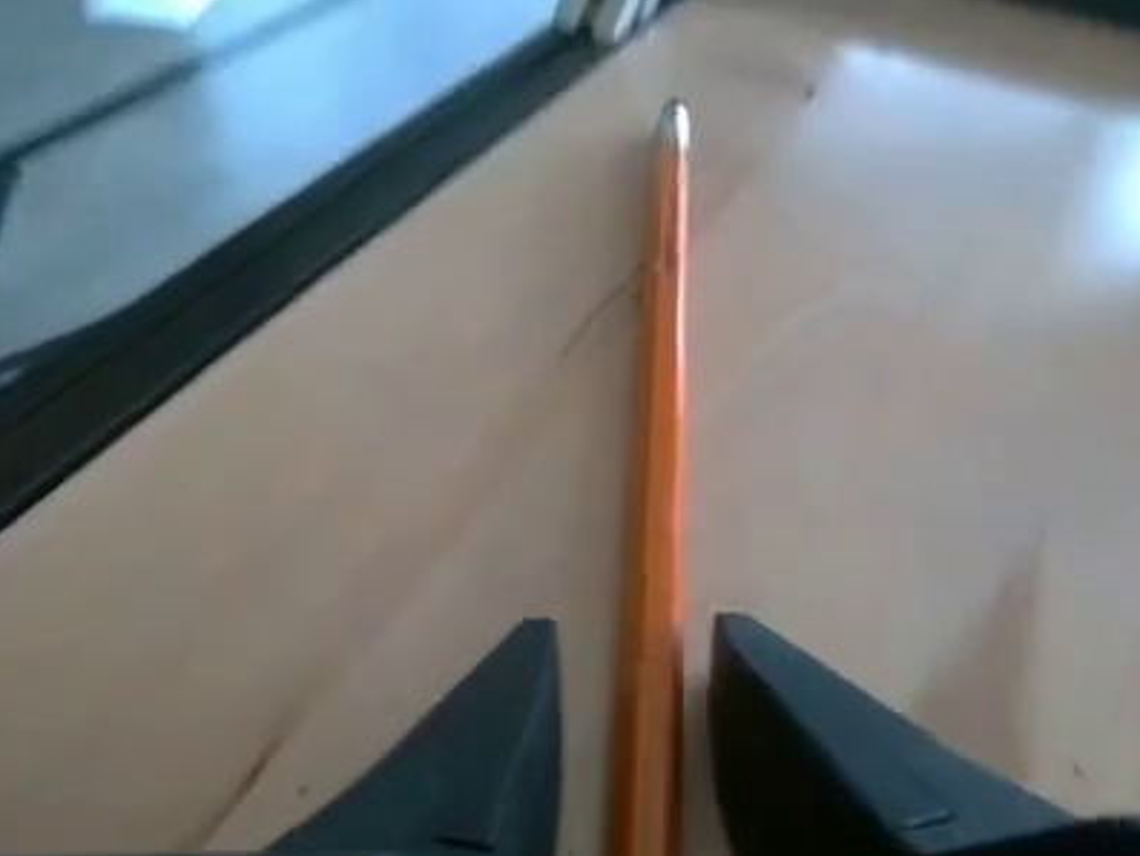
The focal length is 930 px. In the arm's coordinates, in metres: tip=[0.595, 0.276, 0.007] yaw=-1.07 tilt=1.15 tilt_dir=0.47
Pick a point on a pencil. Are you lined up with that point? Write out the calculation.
Pencil: at (650, 466)
Spot straight below the gripper: (629, 654)
Error right in the image ≈ 0.000 m
Error up in the image ≈ 0.009 m
Image right, in the arm's axes = (cos(yaw), sin(yaw)) = (cos(-1.07), sin(-1.07)) = (0.480, -0.877)
Image up, in the arm's axes = (-sin(yaw), cos(yaw)) = (0.877, 0.480)
Move = error right · image right + error up · image up = 0.000 · (0.480, -0.877) + 0.009 · (0.877, 0.480) = (0.008, 0.004) m
New position = tip + move = (0.595, 0.276) + (0.008, 0.004) = (0.603, 0.280) m
Length of the move = √(0.008² + 0.004²) = 0.009 m
Lined up (within 0.02 m)? 0.009 < 0.02, so yes
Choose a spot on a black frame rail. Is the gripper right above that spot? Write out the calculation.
Black frame rail: at (122, 383)
Spot straight below the gripper: (629, 654)
Error right in the image ≈ -0.060 m
Error up in the image ≈ 0.020 m
Image right, in the arm's axes = (cos(yaw), sin(yaw)) = (cos(-1.07), sin(-1.07)) = (0.480, -0.877)
Image up, in the arm's axes = (-sin(yaw), cos(yaw)) = (0.877, 0.480)
Move = error right · image right + error up · image up = -0.060 · (0.480, -0.877) + 0.020 · (0.877, 0.480) = (-0.011, 0.062) m
New position = tip + move = (0.595, 0.276) + (-0.011, 0.062) = (0.584, 0.338) m
Length of the move = √((-0.011)² + 0.062²) = 0.063 m
Lined up (within 0.02 m)? 0.063 ≥ 0.02, so no
